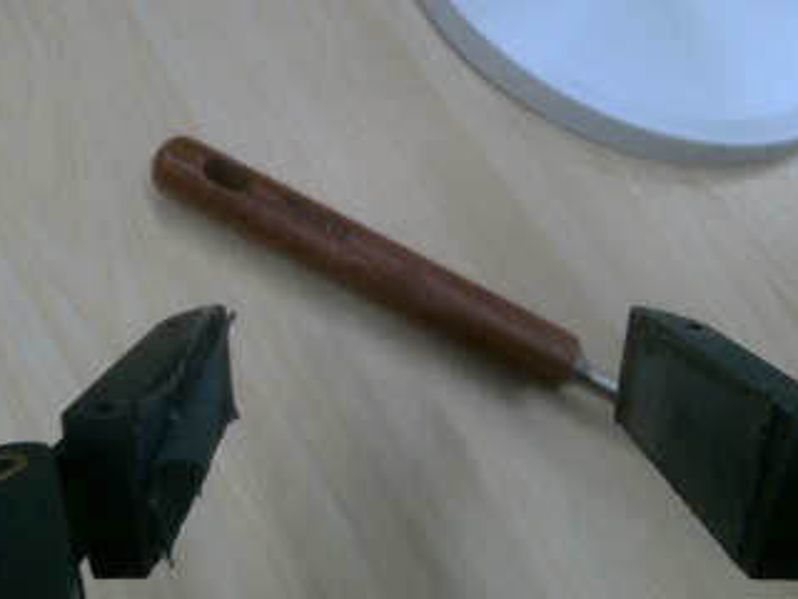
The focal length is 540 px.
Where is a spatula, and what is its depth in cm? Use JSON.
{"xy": [367, 258], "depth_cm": 14.1}
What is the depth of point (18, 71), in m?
0.168
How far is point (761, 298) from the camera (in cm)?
17.8
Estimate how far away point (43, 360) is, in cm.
13.8
